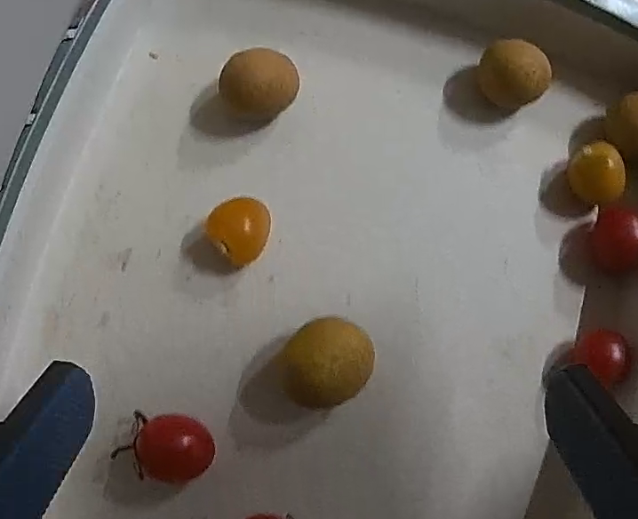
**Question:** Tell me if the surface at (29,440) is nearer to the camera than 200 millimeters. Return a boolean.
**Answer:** True

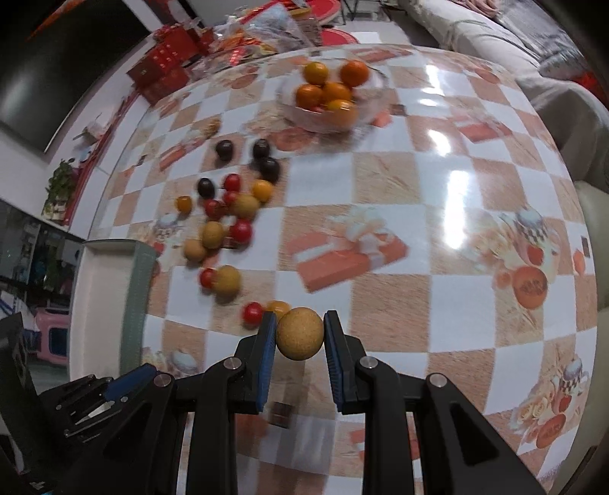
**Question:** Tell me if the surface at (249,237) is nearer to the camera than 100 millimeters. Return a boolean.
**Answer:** False

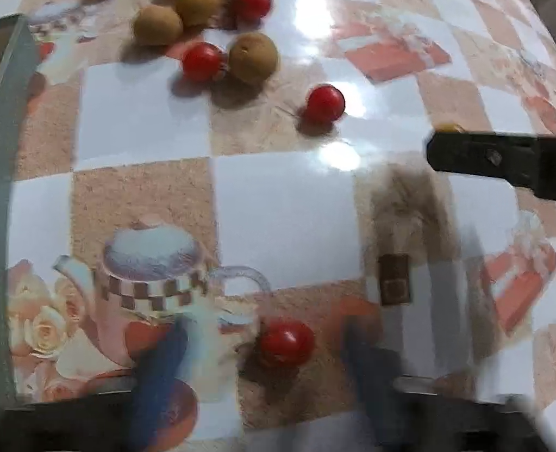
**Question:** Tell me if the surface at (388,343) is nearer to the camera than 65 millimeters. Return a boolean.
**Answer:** False

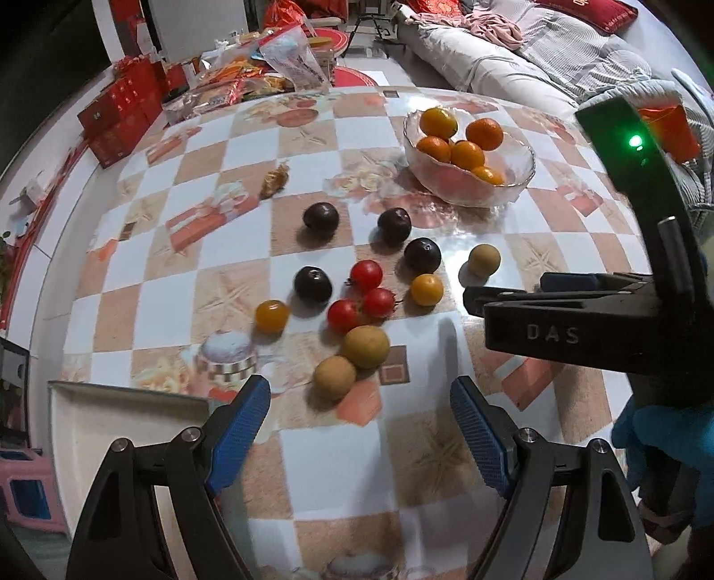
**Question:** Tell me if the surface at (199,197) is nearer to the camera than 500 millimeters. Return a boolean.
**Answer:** True

